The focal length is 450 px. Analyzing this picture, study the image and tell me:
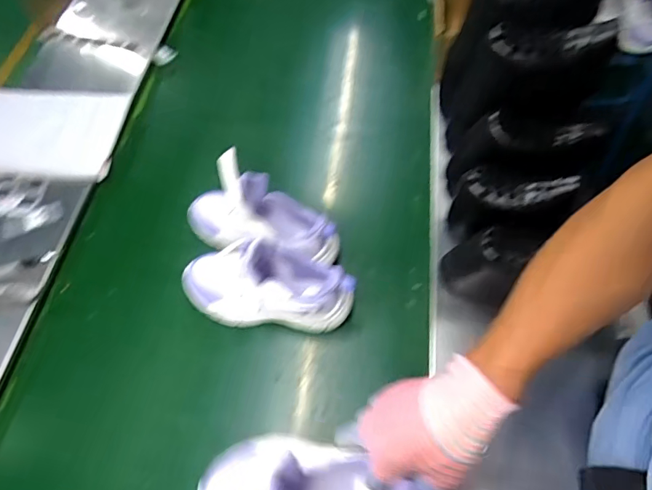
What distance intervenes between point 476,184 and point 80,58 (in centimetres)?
84.2

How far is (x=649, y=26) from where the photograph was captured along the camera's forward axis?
1.02m

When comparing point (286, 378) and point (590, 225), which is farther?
point (286, 378)

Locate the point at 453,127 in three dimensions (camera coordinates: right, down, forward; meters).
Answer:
(0.200, -0.184, 0.713)

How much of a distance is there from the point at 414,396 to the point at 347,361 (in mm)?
229

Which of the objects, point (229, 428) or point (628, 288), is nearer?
point (628, 288)

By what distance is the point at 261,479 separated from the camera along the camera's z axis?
485 mm

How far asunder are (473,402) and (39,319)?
62.2 centimetres

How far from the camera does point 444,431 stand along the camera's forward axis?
374mm

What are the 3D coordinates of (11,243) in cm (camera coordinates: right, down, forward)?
(-48.8, -0.2, 70.2)

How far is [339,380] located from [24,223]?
0.55 meters

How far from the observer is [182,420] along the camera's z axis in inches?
23.70

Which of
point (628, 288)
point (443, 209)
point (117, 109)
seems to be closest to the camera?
point (628, 288)

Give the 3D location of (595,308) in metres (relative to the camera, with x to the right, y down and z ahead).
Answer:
(0.205, 0.048, 0.344)

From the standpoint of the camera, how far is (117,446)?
0.59 meters

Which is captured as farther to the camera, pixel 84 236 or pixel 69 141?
pixel 69 141

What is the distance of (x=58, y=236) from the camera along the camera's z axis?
70.6 centimetres

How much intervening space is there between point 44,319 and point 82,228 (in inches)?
5.88

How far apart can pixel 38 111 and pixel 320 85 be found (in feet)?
1.78

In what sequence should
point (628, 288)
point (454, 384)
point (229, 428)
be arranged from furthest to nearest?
point (229, 428) → point (454, 384) → point (628, 288)

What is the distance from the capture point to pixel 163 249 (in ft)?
2.40

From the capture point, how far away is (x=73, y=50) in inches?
36.13

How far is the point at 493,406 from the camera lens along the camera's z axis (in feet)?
1.20
